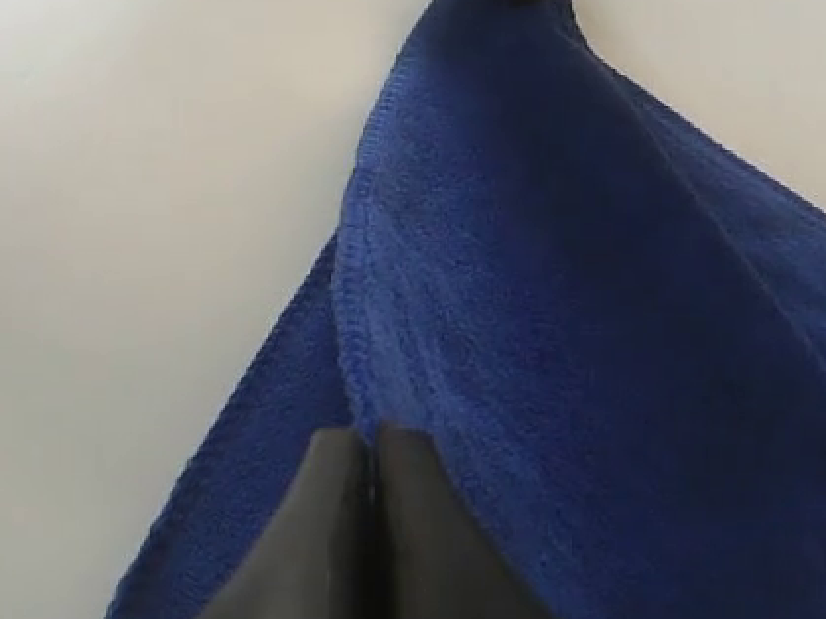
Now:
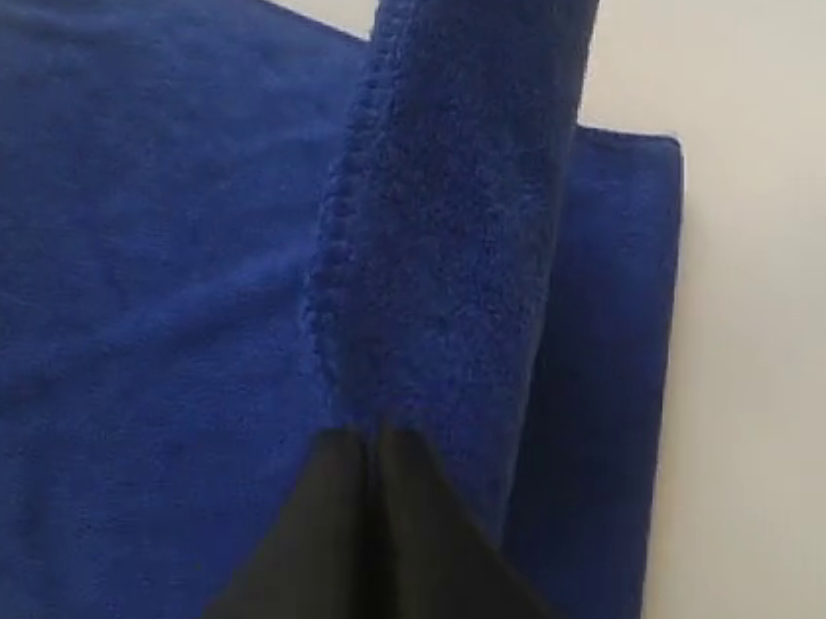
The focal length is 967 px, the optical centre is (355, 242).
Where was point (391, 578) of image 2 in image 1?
on the gripper
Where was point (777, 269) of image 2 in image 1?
out of view
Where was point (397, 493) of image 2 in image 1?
on the gripper
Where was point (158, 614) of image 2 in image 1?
out of view
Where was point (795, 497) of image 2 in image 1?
out of view
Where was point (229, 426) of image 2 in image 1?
out of view
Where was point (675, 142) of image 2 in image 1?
out of view
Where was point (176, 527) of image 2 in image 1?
out of view
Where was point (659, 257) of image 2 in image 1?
out of view
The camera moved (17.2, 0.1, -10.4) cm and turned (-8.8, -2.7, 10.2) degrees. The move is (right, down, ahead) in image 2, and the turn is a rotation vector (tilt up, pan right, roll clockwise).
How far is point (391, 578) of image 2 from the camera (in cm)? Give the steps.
Same point in image 1: it moves with the camera, so can't triangulate
Estimated depth ≈ 8.7 cm
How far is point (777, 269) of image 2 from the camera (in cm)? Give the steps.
Same point in image 1: out of view, so can't triangulate
Estimated depth ≈ 43.6 cm
